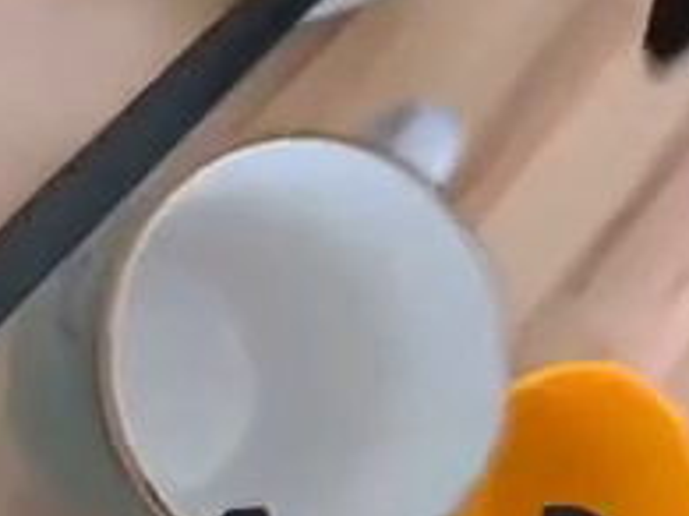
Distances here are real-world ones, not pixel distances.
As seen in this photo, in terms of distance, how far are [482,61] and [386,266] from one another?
23.6cm

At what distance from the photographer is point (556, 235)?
484 mm

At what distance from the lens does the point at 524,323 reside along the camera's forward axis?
0.469 m

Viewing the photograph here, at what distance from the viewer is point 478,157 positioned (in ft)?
1.542

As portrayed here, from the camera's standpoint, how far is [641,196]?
510 millimetres

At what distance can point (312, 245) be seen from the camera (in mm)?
264

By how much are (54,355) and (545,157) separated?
240 millimetres

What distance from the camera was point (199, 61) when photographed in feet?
0.707

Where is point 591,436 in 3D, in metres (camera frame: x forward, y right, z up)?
(0.323, 0.069, -0.051)

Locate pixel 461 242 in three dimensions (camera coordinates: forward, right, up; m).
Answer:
(0.256, 0.026, 0.003)

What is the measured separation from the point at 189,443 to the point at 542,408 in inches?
3.97

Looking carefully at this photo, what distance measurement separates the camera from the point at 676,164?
20.59 inches

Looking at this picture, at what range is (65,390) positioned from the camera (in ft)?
1.084

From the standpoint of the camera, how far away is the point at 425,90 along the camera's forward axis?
1.515 feet

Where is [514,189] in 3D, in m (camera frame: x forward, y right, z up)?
(0.476, 0.069, 0.027)

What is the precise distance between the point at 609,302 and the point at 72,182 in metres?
0.334
